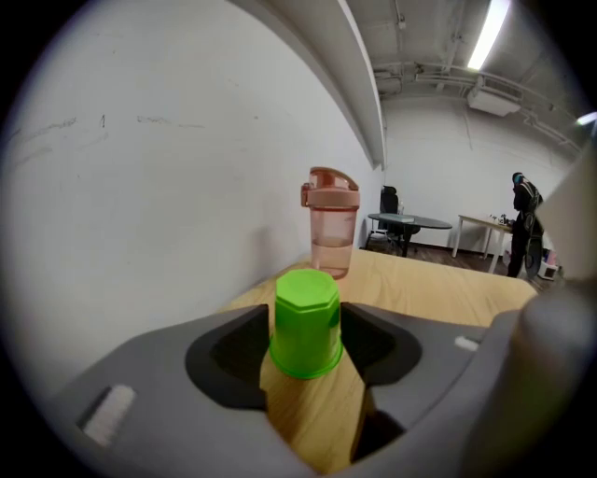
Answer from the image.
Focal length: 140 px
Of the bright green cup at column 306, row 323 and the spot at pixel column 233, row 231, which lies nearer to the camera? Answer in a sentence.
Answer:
Between the bright green cup at column 306, row 323 and the spot at pixel column 233, row 231, the lens is nearest to the bright green cup at column 306, row 323.
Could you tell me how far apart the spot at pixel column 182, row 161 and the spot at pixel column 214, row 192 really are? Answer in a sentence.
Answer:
The segment joining the spot at pixel column 182, row 161 and the spot at pixel column 214, row 192 has a length of 5.7 cm.
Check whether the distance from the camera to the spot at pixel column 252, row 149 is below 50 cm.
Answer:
yes
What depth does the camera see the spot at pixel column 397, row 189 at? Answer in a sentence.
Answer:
The spot at pixel column 397, row 189 appears at a camera distance of 231.2 cm.
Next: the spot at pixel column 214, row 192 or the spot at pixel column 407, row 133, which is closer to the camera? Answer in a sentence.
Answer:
Measured from the camera, the closer of the spot at pixel column 214, row 192 and the spot at pixel column 407, row 133 is the spot at pixel column 214, row 192.
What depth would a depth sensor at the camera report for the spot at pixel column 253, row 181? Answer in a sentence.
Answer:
The spot at pixel column 253, row 181 has a depth from the camera of 22.0 cm.
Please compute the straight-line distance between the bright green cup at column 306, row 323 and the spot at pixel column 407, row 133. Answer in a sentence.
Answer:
Measured point to point, the bright green cup at column 306, row 323 and the spot at pixel column 407, row 133 are 346.0 cm apart.
